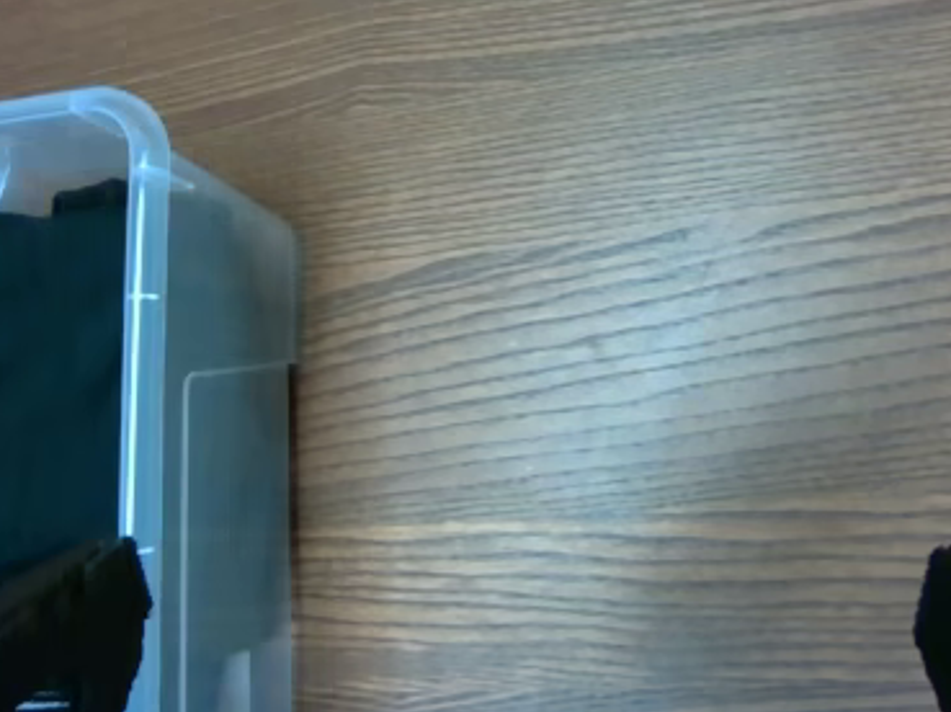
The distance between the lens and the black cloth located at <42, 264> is 346 mm.
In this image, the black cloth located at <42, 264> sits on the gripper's left.
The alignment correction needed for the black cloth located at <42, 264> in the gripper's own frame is 205 mm to the left and 68 mm down.
